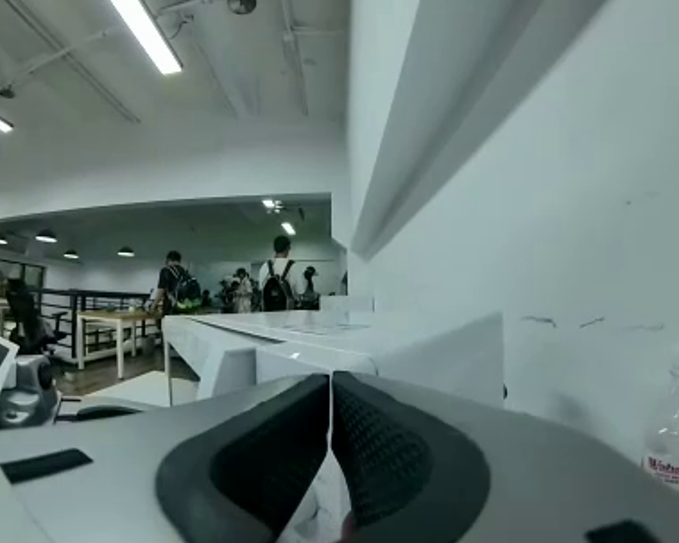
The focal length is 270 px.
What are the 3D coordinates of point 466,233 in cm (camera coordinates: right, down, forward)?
(29.6, -8.3, 59.4)

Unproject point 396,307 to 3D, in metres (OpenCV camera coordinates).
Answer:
(0.293, 0.186, 1.384)

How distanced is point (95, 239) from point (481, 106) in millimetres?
5887

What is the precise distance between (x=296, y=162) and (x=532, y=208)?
270.3 centimetres

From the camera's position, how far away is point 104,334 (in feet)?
12.149

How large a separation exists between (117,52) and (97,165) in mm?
1660

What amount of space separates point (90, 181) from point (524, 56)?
172.54 inches

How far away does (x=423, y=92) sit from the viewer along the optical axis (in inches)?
20.16

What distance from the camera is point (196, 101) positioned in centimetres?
255.3

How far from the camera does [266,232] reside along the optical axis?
173.74 inches

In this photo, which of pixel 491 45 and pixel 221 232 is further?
pixel 221 232

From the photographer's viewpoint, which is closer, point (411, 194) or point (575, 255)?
point (575, 255)

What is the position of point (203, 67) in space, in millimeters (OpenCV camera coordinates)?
(-1337, -1961, 2039)

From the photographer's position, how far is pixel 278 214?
436.8 cm

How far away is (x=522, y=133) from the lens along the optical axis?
0.352 meters

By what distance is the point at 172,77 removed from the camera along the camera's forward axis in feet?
7.029

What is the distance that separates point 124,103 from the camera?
2.356 meters

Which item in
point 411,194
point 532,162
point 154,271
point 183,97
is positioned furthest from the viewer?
point 154,271

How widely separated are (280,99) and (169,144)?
1486 mm

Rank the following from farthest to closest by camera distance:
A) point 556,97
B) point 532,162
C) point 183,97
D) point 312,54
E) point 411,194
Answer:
point 183,97, point 312,54, point 411,194, point 532,162, point 556,97

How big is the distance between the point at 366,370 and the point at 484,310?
48.9 centimetres

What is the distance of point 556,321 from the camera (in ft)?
1.067

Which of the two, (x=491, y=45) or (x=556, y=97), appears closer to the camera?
(x=556, y=97)
